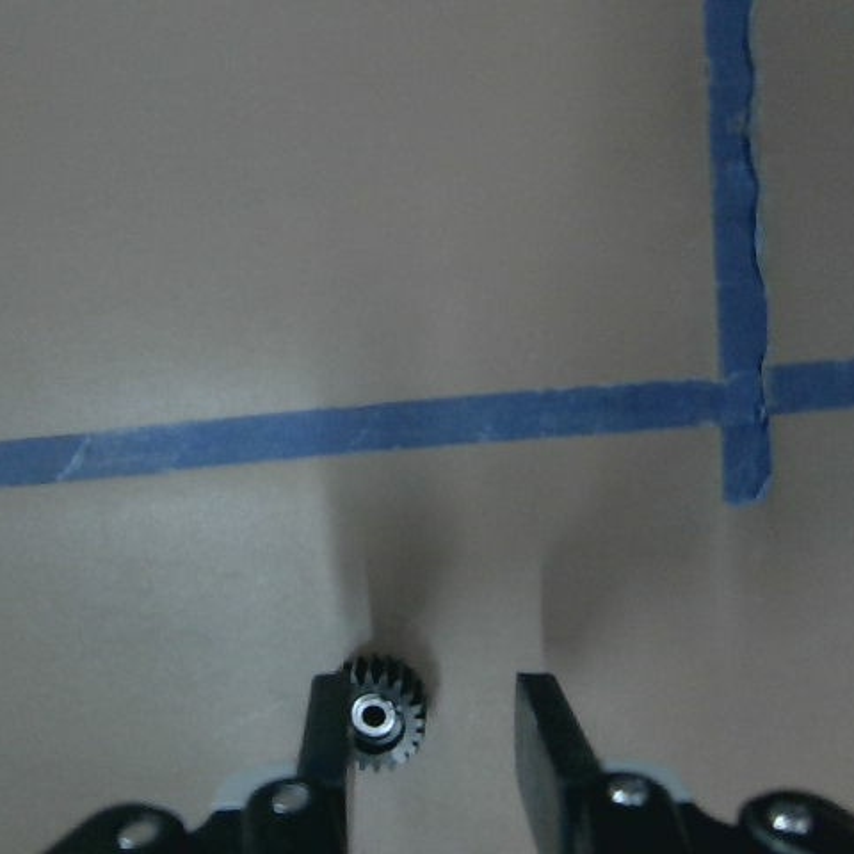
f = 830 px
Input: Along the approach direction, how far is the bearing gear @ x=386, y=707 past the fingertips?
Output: 0.015 metres
